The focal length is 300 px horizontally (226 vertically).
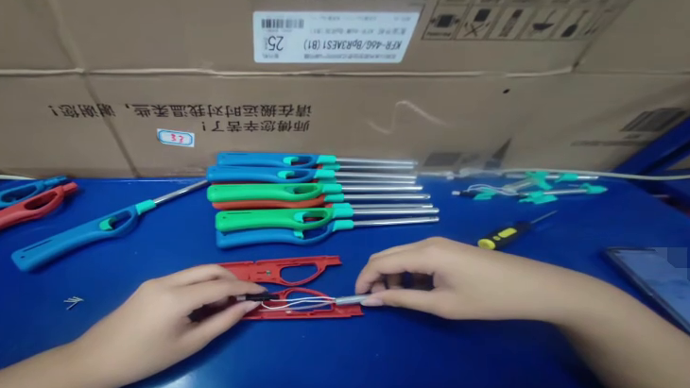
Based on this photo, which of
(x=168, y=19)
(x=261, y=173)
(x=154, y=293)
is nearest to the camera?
(x=154, y=293)

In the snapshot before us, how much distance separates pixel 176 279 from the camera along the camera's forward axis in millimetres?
192

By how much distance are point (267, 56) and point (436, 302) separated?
1.044 ft

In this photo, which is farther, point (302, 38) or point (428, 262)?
point (302, 38)

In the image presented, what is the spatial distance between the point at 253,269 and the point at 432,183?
308mm

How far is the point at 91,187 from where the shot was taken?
0.35 metres

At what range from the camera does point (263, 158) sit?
1.278 ft

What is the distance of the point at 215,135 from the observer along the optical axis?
0.36 metres

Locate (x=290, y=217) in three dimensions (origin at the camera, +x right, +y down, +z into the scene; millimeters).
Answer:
(-59, 34, 327)

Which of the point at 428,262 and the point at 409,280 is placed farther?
the point at 409,280

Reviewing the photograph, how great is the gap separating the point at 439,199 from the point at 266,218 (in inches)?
9.58

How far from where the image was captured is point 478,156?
514 mm

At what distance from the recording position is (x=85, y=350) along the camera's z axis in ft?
0.49

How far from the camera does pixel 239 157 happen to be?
0.38 metres

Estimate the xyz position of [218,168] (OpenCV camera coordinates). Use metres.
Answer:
(-0.148, -0.041, 0.341)

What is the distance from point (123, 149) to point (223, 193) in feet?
0.57

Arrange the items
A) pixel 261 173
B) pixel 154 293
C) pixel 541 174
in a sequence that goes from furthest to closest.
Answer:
1. pixel 541 174
2. pixel 261 173
3. pixel 154 293

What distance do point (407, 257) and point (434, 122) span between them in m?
0.27

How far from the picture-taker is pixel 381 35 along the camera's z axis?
0.32m

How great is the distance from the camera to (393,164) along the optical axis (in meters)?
0.47

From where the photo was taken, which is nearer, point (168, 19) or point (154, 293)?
point (154, 293)

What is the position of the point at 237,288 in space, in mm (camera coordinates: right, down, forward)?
(-83, 98, 216)

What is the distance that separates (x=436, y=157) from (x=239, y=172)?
0.29m
